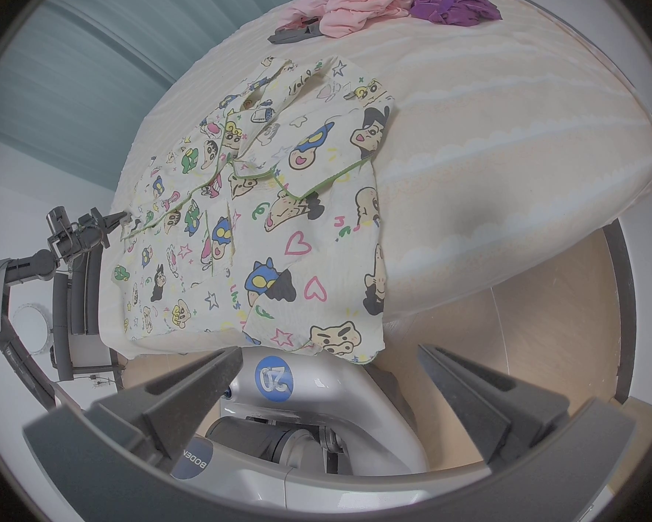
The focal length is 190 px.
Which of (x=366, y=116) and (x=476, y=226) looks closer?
(x=476, y=226)

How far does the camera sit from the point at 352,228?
0.478 feet

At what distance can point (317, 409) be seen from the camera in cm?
30.4

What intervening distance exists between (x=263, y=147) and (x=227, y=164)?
58 mm

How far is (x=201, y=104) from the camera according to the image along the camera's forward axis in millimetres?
349

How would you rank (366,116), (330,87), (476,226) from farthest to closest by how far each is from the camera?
(330,87)
(366,116)
(476,226)

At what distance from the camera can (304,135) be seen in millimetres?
194

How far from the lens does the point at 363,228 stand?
0.143 metres

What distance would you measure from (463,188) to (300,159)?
143mm

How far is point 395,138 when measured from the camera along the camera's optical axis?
6.01 inches

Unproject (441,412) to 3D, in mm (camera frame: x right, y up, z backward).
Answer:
(335, -442, -413)

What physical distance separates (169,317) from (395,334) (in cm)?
52.8

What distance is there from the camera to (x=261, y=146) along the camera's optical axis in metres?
0.217

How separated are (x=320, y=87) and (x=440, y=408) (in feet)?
2.538

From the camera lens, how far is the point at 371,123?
0.480 ft

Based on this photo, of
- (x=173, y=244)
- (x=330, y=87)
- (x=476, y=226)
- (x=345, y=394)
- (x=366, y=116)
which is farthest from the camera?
(x=345, y=394)

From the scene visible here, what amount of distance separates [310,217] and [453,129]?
0.159 m

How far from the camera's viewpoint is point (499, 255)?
11.8 cm

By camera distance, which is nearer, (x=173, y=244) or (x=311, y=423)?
(x=173, y=244)

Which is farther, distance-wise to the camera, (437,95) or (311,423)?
(311,423)

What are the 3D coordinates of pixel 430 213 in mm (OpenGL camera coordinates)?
(82, 37, -136)

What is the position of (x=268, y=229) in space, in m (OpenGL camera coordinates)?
(-0.054, 0.030, -0.175)

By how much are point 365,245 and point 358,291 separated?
3.6 cm
